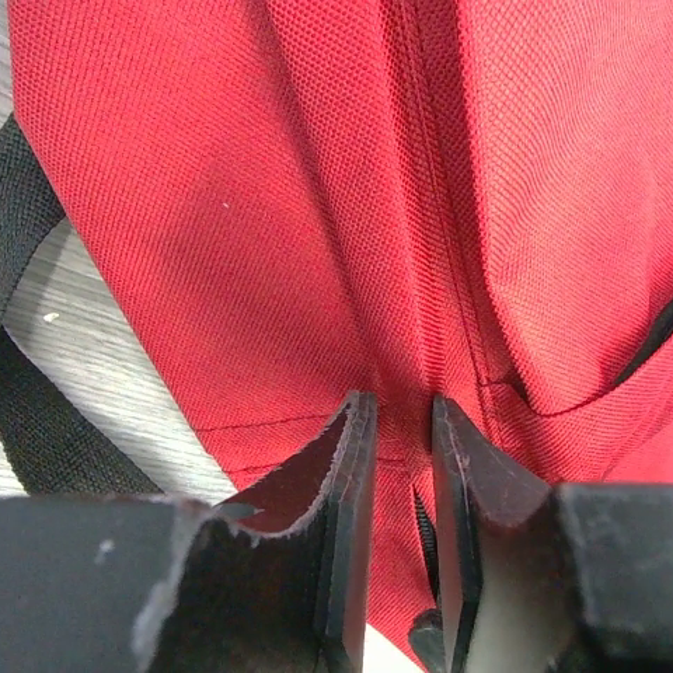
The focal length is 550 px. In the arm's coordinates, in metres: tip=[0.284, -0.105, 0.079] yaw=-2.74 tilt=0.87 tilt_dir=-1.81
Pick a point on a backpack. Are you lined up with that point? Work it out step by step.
Backpack: pixel (555, 216)
Going straight down, the gripper lands at: (402, 406)
Gap right in the image ≈ 0.031 m
Gap up in the image ≈ 0.051 m
Image right, in the arm's axes = (cos(yaw), sin(yaw)) = (cos(-2.74), sin(-2.74)) = (-0.920, -0.391)
Image up, in the arm's axes = (-sin(yaw), cos(yaw)) = (0.391, -0.920)
Move = gap right × image right + gap up × image up = 0.031 × (-0.920, -0.391) + 0.051 × (0.391, -0.920) = (-0.009, -0.059) m
New position = tip + move = (0.284, -0.105) + (-0.009, -0.059) = (0.275, -0.164) m
Length of the move = √((-0.009)² + (-0.059)²) = 0.060 m
Lined up (within 0.02 m)? 0.060 ≥ 0.02, so no
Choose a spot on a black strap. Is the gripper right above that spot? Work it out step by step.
Black strap: pixel (56, 452)
Going straight down, the gripper lands at: (402, 406)
Gap right in the image ≈ -0.079 m
Gap up in the image ≈ -0.011 m
Image right, in the arm's axes = (cos(yaw), sin(yaw)) = (cos(-2.74), sin(-2.74)) = (-0.920, -0.391)
Image up, in the arm's axes = (-sin(yaw), cos(yaw)) = (0.391, -0.920)
Move = gap right × image right + gap up × image up = -0.079 × (-0.920, -0.391) + (-0.011) × (0.391, -0.920) = (0.068, 0.041) m
New position = tip + move = (0.284, -0.105) + (0.068, 0.041) = (0.352, -0.064) m
Length of the move = √(0.068² + 0.041²) = 0.079 m
Lined up (within 0.02 m)? 0.079 ≥ 0.02, so no
